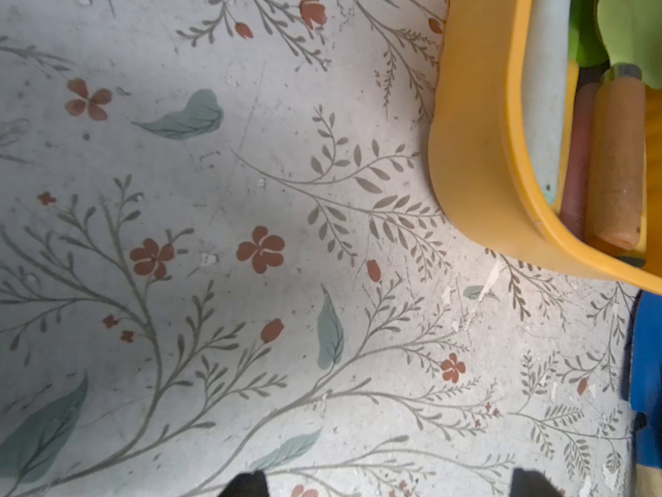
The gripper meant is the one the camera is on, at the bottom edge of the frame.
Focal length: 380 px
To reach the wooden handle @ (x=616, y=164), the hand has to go right.
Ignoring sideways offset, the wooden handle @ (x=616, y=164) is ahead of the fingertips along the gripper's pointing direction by 11.4cm.
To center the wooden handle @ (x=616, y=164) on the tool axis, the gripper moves 10.9cm to the right and 5.3cm up.
